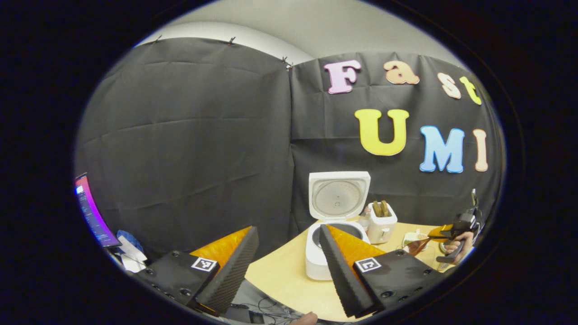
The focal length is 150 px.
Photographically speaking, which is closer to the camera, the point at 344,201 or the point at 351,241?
the point at 351,241

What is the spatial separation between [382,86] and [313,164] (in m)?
0.860

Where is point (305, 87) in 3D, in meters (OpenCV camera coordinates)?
(0.143, -0.759, 1.061)

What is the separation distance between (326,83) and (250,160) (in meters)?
0.885

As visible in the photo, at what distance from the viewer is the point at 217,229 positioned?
73.2 cm

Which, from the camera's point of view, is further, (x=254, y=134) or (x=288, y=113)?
(x=288, y=113)

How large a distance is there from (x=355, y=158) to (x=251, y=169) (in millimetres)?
706

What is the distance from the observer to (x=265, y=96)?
0.957 meters

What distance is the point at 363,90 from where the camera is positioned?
0.767m

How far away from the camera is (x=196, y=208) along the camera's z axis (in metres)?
0.627

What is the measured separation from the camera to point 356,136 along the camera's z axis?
2.842 ft

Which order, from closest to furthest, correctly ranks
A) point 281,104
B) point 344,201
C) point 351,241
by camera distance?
point 351,241, point 344,201, point 281,104

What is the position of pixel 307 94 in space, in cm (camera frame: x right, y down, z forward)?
(15.7, -66.8, 105.7)

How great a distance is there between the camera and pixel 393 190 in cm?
75.4

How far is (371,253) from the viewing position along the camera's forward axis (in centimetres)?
7.2

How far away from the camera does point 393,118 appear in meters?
0.671

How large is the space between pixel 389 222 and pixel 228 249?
707 millimetres

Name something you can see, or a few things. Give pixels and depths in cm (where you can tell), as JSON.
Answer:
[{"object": "white toaster", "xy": [382, 223], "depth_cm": 51.8}, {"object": "table", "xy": [280, 275]}, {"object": "rice cooker", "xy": [317, 261], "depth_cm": 35.9}]
